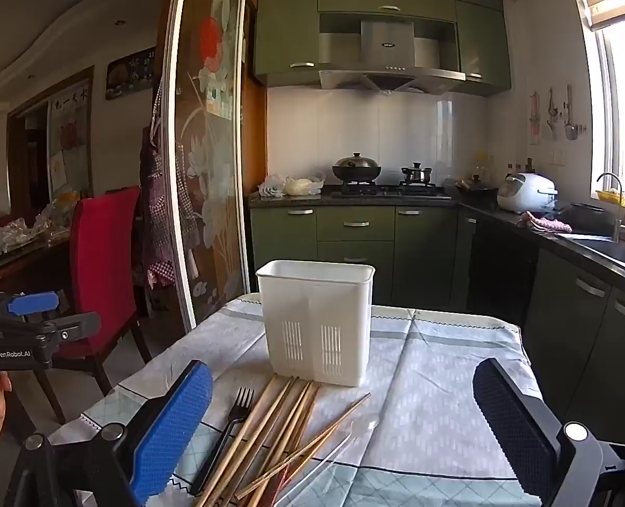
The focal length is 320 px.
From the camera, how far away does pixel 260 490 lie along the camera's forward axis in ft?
0.801

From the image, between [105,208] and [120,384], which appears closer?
[120,384]

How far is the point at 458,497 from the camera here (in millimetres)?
217

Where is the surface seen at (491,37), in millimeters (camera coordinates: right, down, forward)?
(1183, -1542, 1590)

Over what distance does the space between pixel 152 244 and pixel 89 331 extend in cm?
125.1

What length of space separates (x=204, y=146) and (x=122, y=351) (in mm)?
1359

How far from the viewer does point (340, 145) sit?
7.476ft

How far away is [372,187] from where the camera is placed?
6.870 feet

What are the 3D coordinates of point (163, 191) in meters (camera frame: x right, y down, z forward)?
(-0.634, -0.269, 1.238)

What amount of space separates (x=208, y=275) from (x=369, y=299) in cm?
111.3

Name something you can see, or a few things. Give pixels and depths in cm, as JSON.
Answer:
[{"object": "black fork", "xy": [227, 433], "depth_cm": 32.5}, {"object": "white holder", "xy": [315, 321], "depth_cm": 38.9}]

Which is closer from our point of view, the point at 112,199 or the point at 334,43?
the point at 112,199

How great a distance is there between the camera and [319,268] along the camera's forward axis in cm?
43.1

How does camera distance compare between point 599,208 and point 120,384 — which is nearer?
point 120,384

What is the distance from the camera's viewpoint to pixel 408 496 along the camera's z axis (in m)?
0.230

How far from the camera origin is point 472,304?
158.0cm

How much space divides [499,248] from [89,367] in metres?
1.799

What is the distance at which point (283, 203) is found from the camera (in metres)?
1.891
